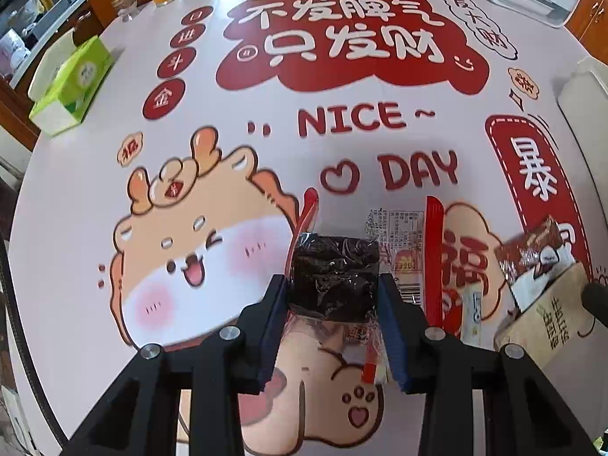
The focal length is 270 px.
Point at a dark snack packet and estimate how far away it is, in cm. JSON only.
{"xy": [333, 272], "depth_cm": 11.0}
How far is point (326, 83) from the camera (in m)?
0.24
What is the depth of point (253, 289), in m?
0.17
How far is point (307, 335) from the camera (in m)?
0.16
